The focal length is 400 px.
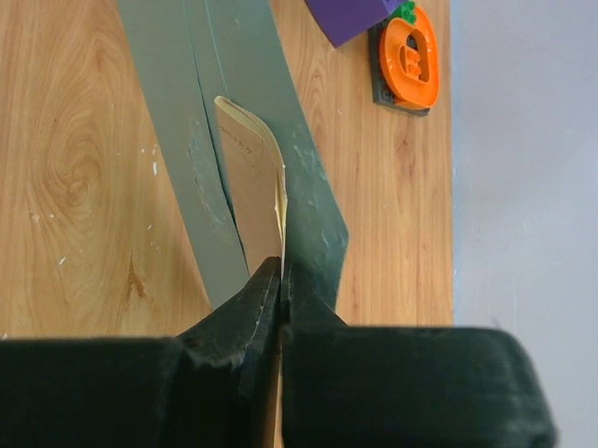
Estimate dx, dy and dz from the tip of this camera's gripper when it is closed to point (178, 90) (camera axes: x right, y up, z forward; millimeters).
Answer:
(-46, 75, 22)

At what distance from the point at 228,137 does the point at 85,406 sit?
13.0cm

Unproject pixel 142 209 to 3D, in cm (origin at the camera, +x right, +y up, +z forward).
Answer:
(-9.8, 0.9, 25.2)

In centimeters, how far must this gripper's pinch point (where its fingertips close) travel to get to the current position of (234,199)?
3.5

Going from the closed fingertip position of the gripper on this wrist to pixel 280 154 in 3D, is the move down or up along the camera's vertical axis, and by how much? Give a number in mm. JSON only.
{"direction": "up", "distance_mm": 40}

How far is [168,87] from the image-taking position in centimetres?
17.7

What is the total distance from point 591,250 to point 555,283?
0.060 m

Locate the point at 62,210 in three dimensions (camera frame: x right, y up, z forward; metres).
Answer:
(-0.129, 0.007, 0.217)

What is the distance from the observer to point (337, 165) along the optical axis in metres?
0.408

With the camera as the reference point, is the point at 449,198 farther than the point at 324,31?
Yes

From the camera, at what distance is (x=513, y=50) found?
0.591 m

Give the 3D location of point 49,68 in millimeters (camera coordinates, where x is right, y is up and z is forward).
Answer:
(-136, 85, 216)

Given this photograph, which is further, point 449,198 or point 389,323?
point 449,198

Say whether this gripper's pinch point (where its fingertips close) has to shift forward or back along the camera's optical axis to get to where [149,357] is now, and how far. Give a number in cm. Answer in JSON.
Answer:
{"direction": "back", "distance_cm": 11.5}

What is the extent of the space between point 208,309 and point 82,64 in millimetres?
174

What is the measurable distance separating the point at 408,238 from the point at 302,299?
433mm

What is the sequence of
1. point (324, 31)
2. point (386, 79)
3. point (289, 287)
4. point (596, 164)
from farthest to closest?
point (596, 164) → point (386, 79) → point (324, 31) → point (289, 287)

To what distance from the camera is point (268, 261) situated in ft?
0.464

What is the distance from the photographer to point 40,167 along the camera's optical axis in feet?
0.691

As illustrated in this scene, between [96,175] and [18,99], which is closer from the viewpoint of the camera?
[18,99]

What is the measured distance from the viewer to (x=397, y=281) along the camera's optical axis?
48.7 centimetres

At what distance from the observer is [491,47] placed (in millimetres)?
614

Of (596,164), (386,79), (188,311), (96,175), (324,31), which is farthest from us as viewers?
(596,164)

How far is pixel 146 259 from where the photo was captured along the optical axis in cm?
25.3

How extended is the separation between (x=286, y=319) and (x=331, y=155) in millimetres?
321

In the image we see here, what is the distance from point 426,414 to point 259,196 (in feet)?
0.388

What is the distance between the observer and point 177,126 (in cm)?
17.9
